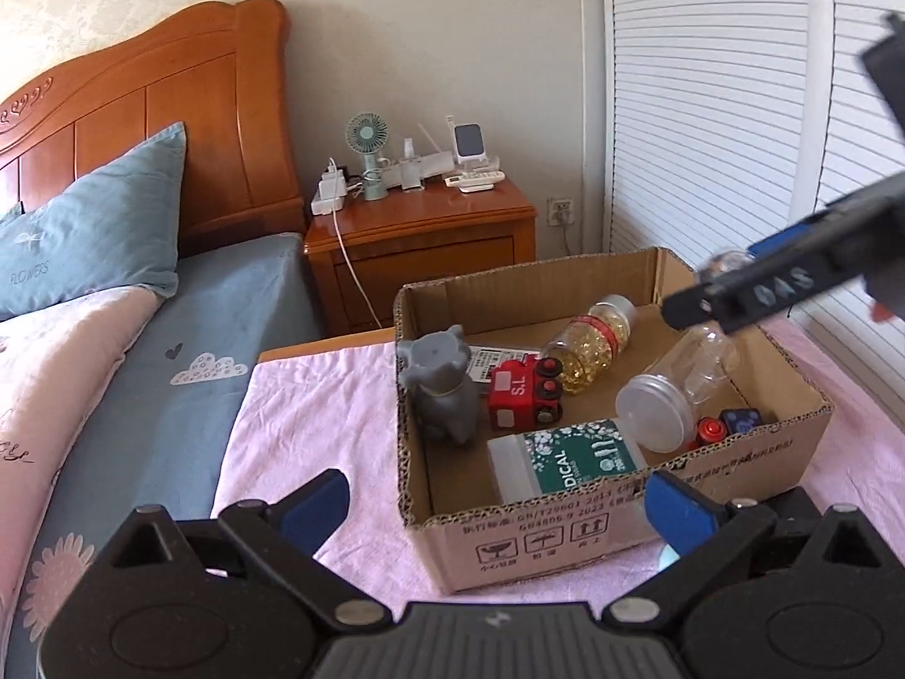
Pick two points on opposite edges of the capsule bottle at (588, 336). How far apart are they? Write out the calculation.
Actual span ≈ 4.4 cm
Edge pixels: (572, 319), (611, 362)
Apparent span = √((611 − 572)² + (362 − 319)²) = 58 px
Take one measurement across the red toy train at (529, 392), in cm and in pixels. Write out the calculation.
Actual span ≈ 4.9 cm
Edge pixels: (488, 392), (562, 392)
Apparent span = 562 − 488 = 74 px
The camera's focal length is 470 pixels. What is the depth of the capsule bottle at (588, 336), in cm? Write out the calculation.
Distance from the camera = focal length × actual span ÷ apparent span = 470 × 4.4 ÷ 58 = 35.7 cm
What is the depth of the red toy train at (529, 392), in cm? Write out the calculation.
Distance from the camera = focal length × actual span ÷ apparent span = 470 × 4.9 ÷ 74 = 31.1 cm
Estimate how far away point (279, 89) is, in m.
0.828
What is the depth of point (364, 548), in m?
0.269
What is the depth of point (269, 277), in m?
0.784
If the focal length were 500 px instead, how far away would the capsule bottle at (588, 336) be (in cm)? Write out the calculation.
Distance from the camera = focal length × actual span ÷ apparent span = 500 × 4.4 ÷ 58 = 37.9 cm
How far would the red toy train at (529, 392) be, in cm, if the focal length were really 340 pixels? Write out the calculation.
Distance from the camera = focal length × actual span ÷ apparent span = 340 × 4.9 ÷ 74 = 22.5 cm
